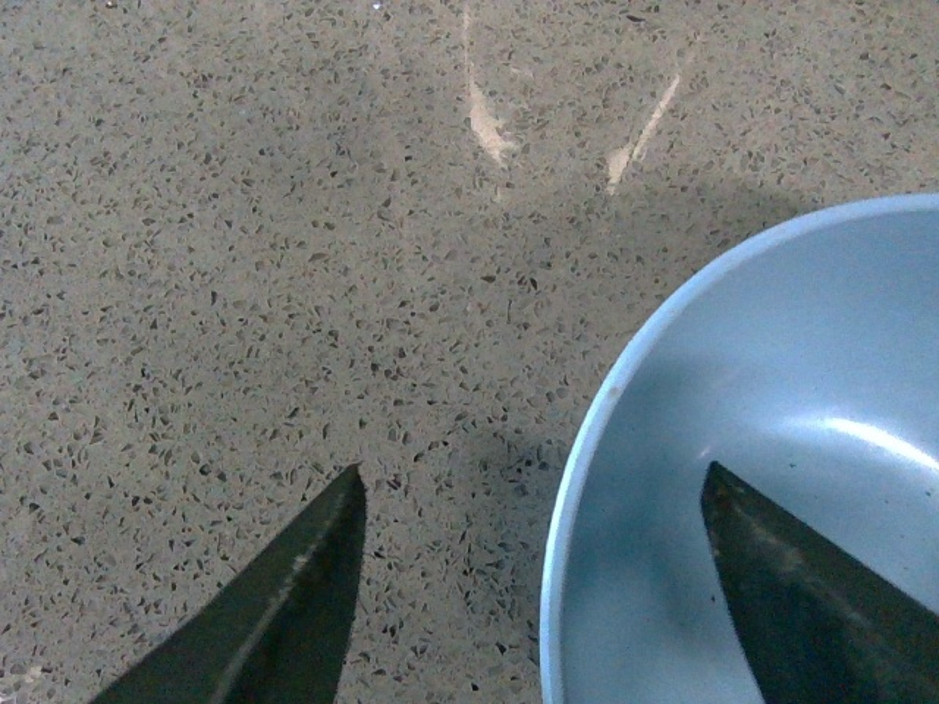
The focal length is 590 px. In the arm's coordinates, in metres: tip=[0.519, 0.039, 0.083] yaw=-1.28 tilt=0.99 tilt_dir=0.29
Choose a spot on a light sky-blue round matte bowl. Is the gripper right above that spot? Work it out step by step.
Light sky-blue round matte bowl: pixel (787, 367)
Where the gripper would land: (505, 521)
Error right in the picture ≈ 0.060 m
Error up in the picture ≈ 0.030 m
Picture right, in the arm's axes = (cos(yaw), sin(yaw)) = (cos(-1.28), sin(-1.28)) = (0.287, -0.958)
Picture up, in the arm's axes = (-sin(yaw), cos(yaw)) = (0.958, 0.287)
Move = error right × picture right + error up × picture up = 0.060 × (0.287, -0.958) + 0.030 × (0.958, 0.287) = (0.046, -0.049) m
Target = tip + move = (0.519, 0.039) + (0.046, -0.049) = (0.565, -0.010) m
Length of the move = √(0.046² + (-0.049)²) = 0.067 m
Lined up (within 0.02 m)? 0.067 ≥ 0.02, so no
